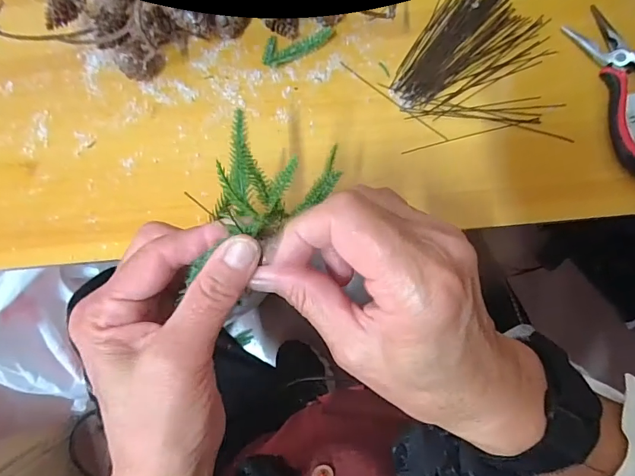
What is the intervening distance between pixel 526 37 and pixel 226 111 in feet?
0.753

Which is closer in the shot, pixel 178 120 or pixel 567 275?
pixel 178 120

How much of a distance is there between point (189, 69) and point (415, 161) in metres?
0.187

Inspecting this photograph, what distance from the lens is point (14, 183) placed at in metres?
0.324

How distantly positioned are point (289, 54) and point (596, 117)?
0.743 feet

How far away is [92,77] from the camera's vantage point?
329 mm

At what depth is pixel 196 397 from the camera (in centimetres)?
16.8

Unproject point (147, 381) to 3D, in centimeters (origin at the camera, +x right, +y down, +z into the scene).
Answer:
(-6.7, 5.7, 16.5)

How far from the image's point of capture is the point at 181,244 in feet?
0.595

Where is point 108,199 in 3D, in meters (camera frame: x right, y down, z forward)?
(-0.160, -0.030, 0.319)

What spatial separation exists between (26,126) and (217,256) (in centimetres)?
26.0

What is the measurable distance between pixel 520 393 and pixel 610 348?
702 millimetres

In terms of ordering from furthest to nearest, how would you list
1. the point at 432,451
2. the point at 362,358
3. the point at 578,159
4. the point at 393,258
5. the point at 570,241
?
the point at 570,241, the point at 578,159, the point at 432,451, the point at 362,358, the point at 393,258

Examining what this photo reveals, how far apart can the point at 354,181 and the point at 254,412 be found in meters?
0.285

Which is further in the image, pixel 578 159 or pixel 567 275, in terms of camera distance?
pixel 567 275

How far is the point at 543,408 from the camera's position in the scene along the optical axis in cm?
18.1

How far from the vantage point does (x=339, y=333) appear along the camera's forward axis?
17.5 cm

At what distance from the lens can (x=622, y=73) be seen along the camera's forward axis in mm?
289

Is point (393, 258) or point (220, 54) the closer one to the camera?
point (393, 258)

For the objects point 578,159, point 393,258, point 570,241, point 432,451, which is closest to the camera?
point 393,258

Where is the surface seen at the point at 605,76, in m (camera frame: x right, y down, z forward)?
(0.205, -0.115, 0.298)

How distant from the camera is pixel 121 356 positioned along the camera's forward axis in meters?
0.173

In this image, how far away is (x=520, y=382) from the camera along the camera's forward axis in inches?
7.22
